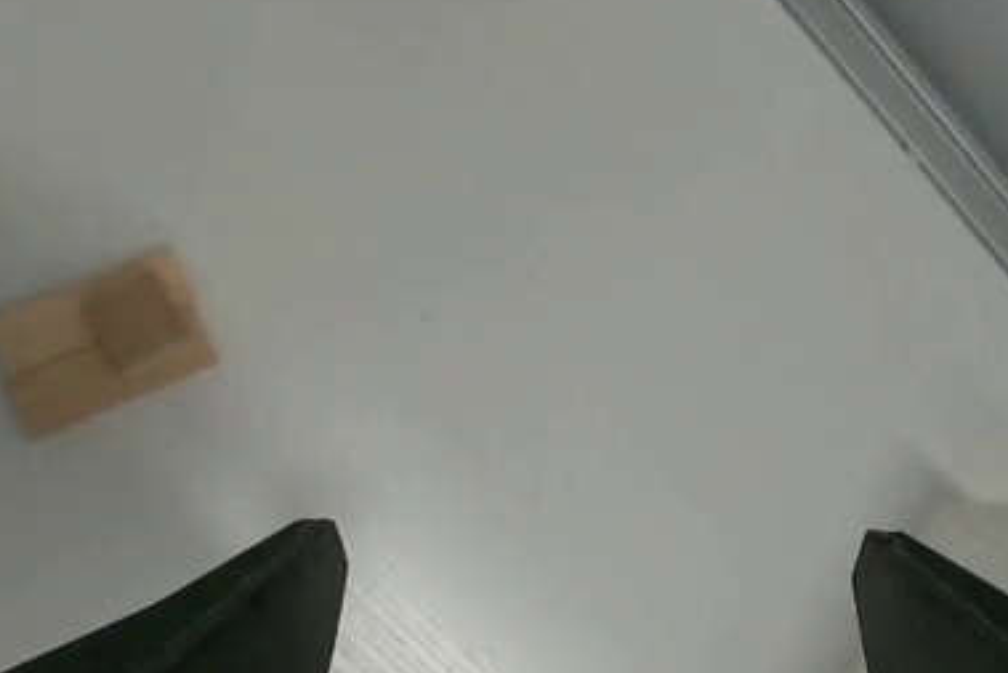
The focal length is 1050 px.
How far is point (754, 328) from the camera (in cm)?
52.6
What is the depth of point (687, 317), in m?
0.513
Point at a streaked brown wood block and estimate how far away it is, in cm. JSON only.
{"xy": [121, 333], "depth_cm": 39.0}
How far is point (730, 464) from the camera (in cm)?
51.5
